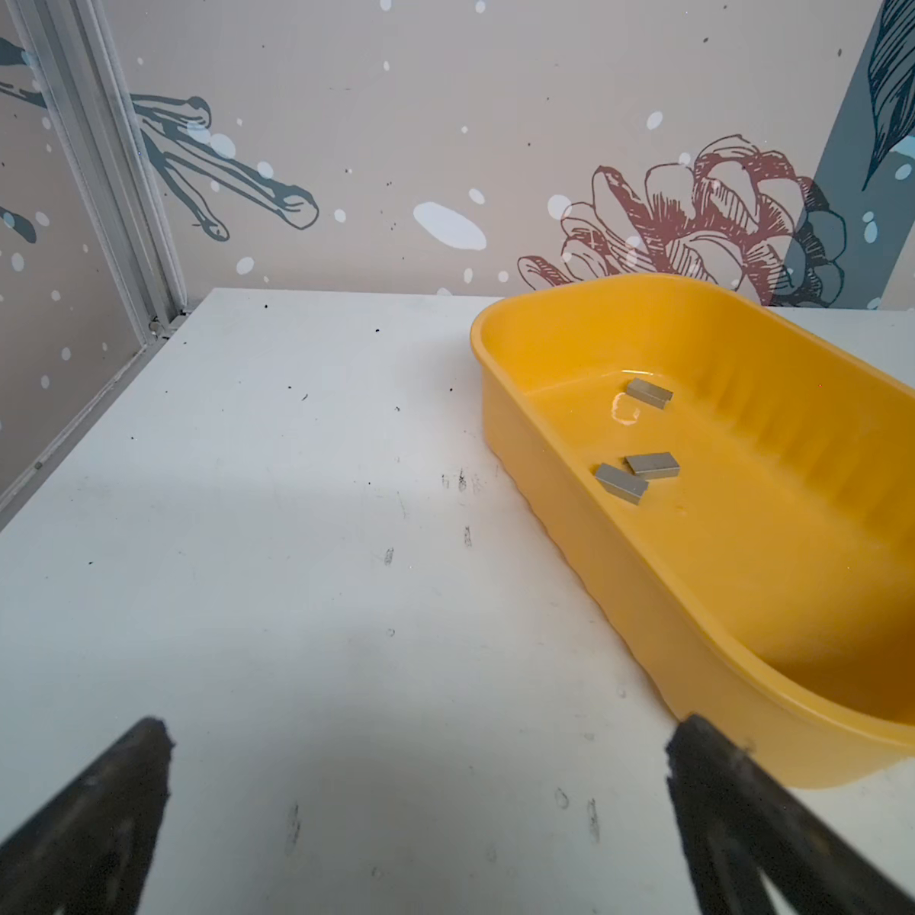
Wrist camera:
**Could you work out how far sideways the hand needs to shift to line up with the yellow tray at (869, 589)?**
Right: 20.1 centimetres

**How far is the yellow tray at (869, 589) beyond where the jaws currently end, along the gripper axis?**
11.1 centimetres

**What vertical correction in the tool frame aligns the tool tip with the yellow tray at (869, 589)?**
Down: 6.6 centimetres

